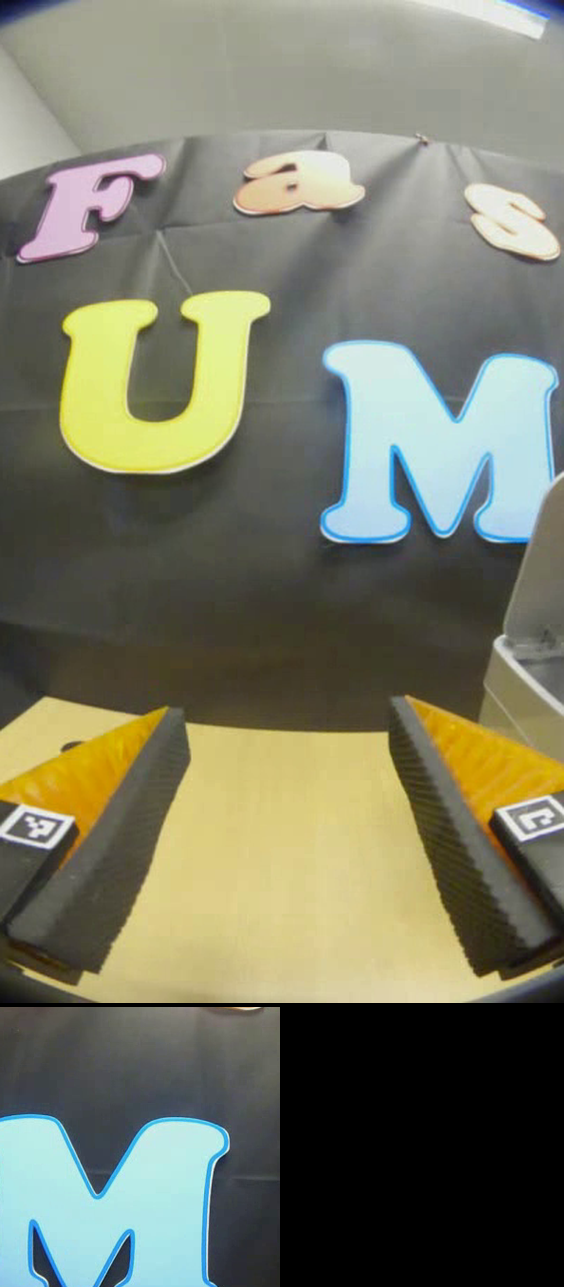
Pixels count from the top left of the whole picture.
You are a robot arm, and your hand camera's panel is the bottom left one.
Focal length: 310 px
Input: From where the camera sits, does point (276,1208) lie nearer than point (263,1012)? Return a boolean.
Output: true
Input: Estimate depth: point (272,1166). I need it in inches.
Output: 15.1 inches
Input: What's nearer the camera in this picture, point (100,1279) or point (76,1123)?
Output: point (100,1279)
